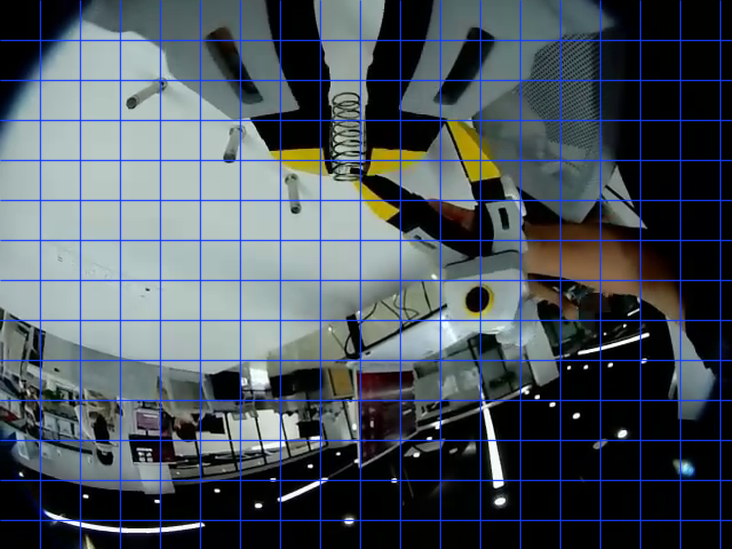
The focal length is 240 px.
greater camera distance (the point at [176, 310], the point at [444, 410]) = The point at [444, 410]
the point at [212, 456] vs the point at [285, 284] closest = The point at [285, 284]
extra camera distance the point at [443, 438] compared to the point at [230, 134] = 161.2 inches
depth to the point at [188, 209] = 9.7 inches
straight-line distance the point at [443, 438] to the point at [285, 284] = 220.5 inches
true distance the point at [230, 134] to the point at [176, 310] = 16.7 inches
